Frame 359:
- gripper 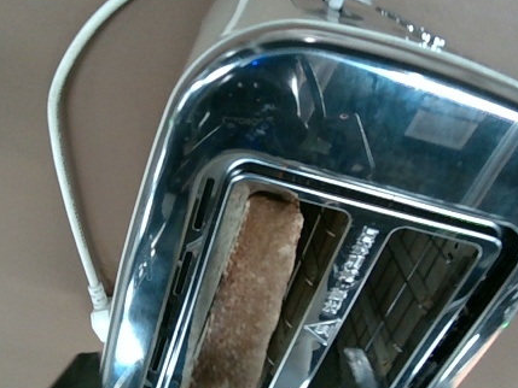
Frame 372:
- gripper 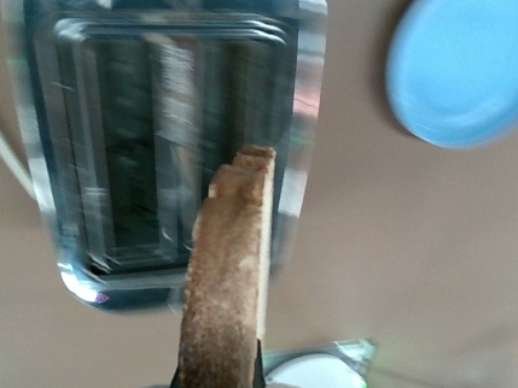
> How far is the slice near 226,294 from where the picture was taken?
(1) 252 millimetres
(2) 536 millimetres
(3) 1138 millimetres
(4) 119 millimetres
4
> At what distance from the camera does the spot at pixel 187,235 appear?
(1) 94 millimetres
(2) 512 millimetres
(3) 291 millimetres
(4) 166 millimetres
3
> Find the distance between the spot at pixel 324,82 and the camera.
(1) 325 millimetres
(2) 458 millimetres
2
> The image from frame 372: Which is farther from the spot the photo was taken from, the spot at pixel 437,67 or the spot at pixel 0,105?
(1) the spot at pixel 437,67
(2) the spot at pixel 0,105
1
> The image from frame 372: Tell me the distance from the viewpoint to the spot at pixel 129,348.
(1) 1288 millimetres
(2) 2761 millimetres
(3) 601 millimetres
3
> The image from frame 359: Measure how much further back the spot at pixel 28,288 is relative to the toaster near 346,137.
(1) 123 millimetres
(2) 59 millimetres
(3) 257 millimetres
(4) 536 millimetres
3
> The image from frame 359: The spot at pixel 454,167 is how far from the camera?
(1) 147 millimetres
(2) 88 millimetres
1
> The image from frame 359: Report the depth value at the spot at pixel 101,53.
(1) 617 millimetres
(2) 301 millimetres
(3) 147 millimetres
2
